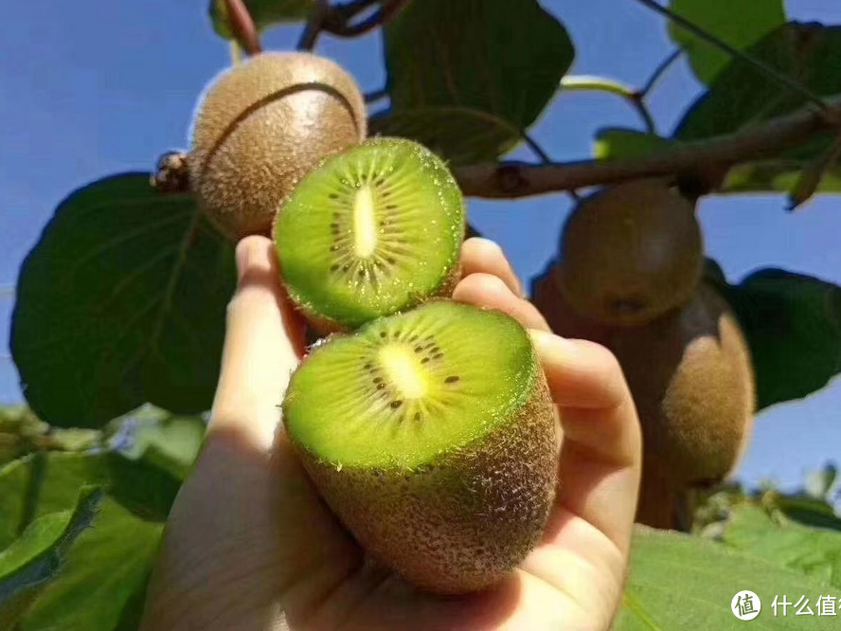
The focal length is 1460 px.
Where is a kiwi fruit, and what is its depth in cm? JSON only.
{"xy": [430, 441], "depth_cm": 26.6}
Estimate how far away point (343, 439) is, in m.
0.271
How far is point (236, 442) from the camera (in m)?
0.281
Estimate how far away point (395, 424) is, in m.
0.274
